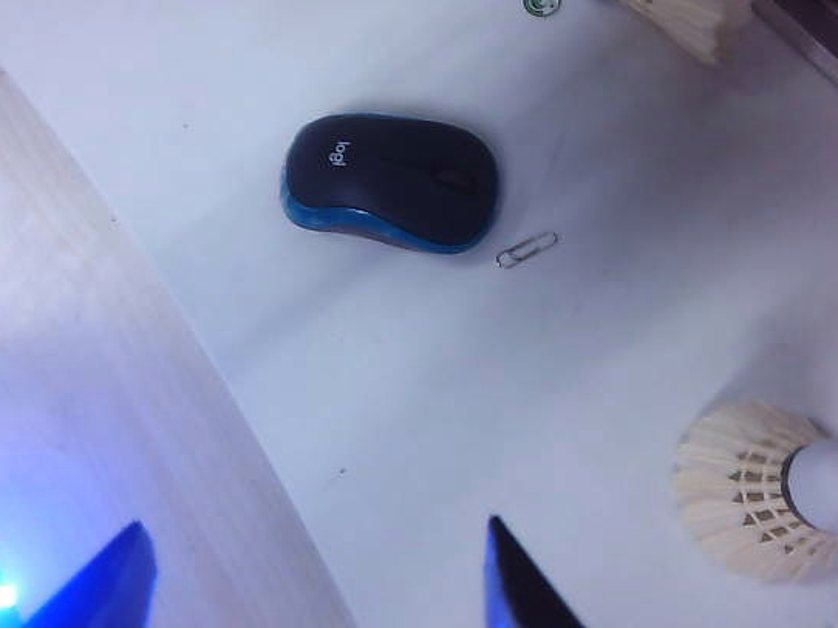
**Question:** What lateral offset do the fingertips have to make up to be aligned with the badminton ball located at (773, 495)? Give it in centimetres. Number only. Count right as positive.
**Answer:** +12.5

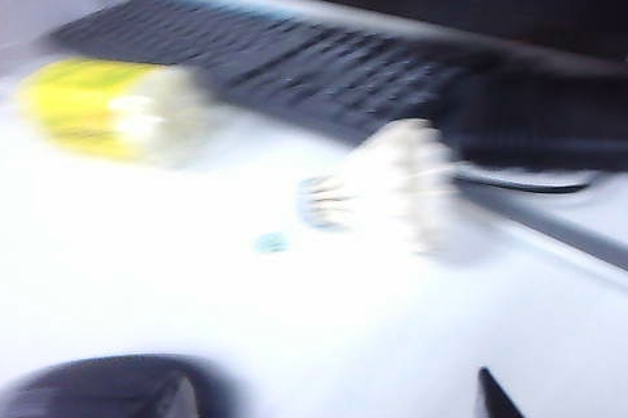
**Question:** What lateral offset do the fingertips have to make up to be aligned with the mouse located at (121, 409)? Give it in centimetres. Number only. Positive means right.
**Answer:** -9.0

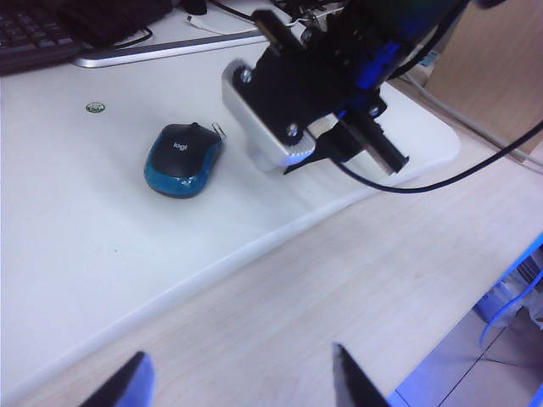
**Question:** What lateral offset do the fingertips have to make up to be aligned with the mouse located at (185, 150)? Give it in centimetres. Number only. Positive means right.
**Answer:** -7.4

